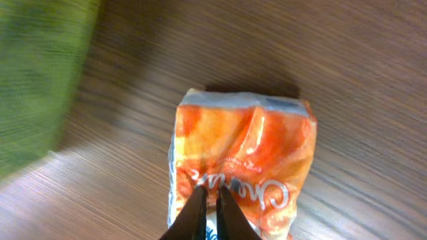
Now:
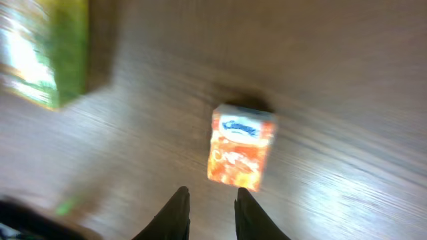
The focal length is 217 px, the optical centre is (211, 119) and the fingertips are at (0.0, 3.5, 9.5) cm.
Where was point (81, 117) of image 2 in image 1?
[35, 183]
